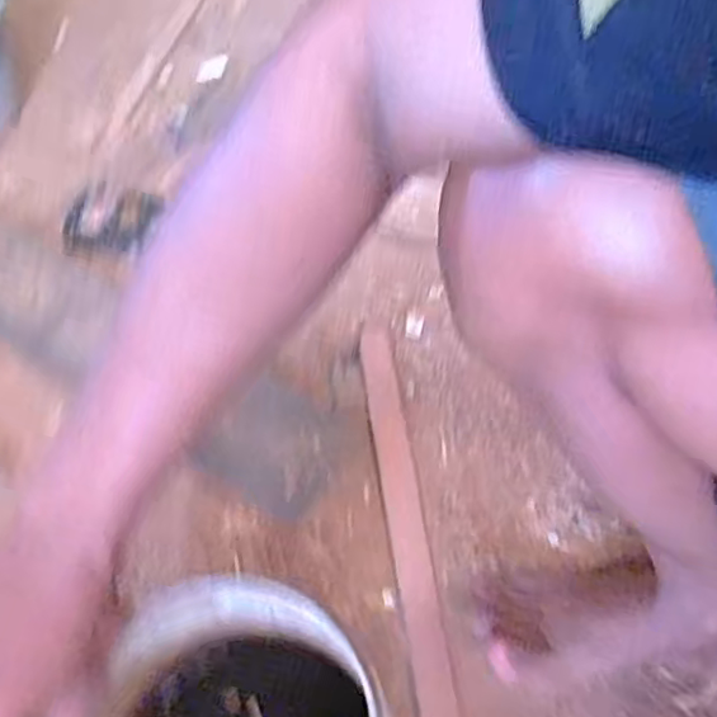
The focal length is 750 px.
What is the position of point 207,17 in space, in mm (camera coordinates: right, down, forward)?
(-216, -484, 1133)

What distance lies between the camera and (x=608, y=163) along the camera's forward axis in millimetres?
224

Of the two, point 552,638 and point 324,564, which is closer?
point 552,638

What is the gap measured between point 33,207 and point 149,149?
0.170 meters

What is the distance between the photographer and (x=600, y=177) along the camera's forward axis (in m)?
0.227

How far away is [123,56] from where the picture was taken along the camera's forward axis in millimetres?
1149

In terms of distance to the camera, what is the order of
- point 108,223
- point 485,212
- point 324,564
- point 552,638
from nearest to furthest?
1. point 485,212
2. point 552,638
3. point 324,564
4. point 108,223

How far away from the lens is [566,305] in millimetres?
254

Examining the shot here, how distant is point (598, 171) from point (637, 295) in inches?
1.64

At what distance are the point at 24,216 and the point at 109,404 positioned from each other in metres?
0.735

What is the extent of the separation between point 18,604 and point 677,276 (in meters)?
0.303

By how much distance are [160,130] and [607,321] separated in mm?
824

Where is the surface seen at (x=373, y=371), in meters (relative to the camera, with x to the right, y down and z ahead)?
(0.016, 0.015, 0.751)

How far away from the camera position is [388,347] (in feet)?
2.519

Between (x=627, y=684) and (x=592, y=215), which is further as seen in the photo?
(x=627, y=684)

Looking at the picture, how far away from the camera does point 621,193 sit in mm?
227

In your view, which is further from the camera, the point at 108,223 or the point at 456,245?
the point at 108,223

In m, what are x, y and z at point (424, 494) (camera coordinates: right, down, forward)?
(0.061, 0.126, 0.671)

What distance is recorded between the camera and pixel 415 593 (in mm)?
618

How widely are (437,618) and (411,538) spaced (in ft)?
0.240

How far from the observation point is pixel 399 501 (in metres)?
0.664

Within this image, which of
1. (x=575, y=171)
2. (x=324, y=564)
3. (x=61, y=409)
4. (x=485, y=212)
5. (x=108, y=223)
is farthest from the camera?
(x=108, y=223)

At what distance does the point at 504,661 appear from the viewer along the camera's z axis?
1.729 feet
